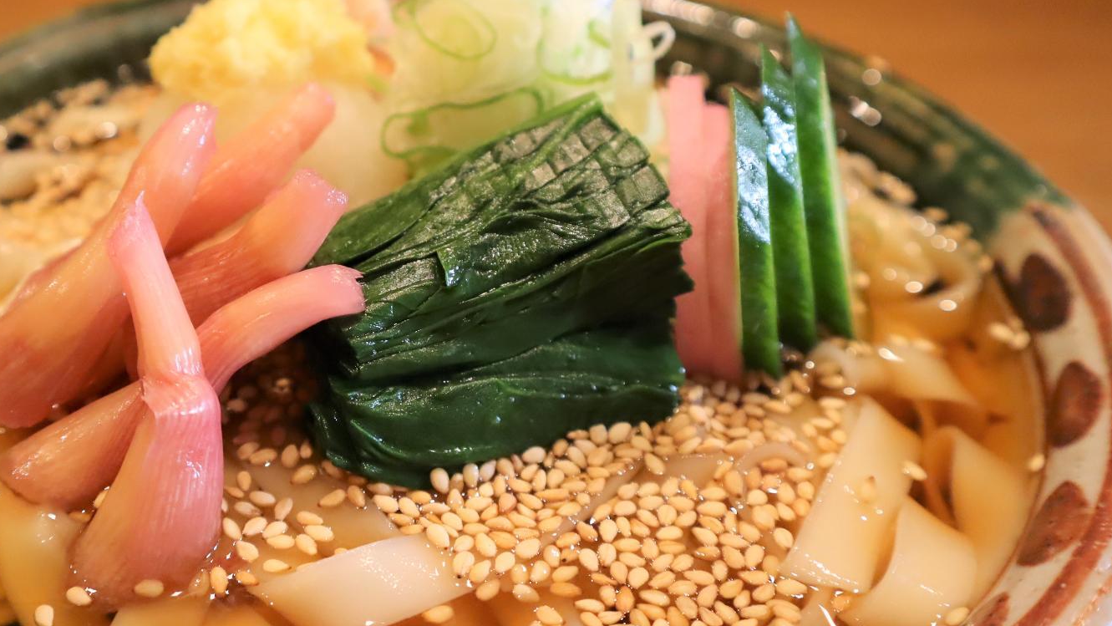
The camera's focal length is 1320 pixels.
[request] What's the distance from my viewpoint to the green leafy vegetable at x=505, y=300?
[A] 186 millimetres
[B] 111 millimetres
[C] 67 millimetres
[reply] A
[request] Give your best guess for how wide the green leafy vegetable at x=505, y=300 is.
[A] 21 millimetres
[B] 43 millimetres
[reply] B
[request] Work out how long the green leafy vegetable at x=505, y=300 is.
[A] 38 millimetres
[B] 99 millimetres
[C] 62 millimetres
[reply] C
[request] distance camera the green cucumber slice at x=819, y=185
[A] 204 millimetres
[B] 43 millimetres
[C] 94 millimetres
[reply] A
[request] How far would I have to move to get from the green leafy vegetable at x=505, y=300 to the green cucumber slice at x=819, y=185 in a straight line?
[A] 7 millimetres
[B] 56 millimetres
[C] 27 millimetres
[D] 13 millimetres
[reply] B
